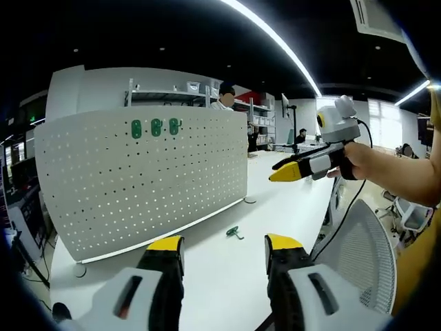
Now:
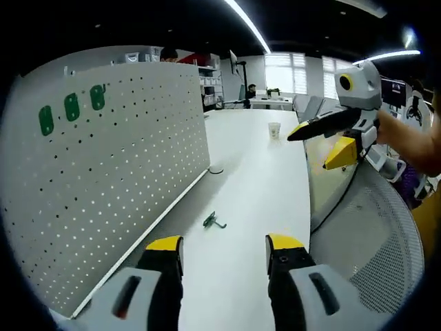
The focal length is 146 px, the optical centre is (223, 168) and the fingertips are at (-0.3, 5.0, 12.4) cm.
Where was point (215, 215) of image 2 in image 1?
[237, 229]
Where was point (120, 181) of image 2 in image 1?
[169, 187]
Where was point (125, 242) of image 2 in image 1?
[149, 234]
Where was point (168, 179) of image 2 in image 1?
[210, 196]
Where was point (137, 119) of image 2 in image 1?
[198, 148]
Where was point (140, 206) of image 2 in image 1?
[177, 210]
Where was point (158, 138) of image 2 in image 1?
[210, 164]
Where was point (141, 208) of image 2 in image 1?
[177, 212]
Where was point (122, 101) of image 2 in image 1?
[189, 133]
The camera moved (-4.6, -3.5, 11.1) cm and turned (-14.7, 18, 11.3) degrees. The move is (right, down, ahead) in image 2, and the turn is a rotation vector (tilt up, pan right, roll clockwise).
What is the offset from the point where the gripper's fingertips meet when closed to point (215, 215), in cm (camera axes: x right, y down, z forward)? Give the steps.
Match in image 1: (237, 229)
Lens distortion: too large to triangulate
Depth ~ 34.3 cm
Right of the camera ~ -2.0 cm
Down from the camera ~ 11.4 cm
Offset = (right, down, depth) - fingertips = (-2.0, 11.4, 34.3) - (-0.3, 5.0, 12.4) = (-1.7, 6.4, 21.9) cm
Between the fingers? no
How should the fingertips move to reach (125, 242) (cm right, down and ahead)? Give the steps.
Match in image 1: (149, 234)
Lens distortion: too large to triangulate
Depth ~ 23.4 cm
Right of the camera ~ -21.4 cm
Down from the camera ~ 16.1 cm
Offset = (right, down, depth) - fingertips = (-21.4, 16.1, 23.4) - (-0.3, 5.0, 12.4) = (-21.1, 11.1, 11.0) cm
Between the fingers? no
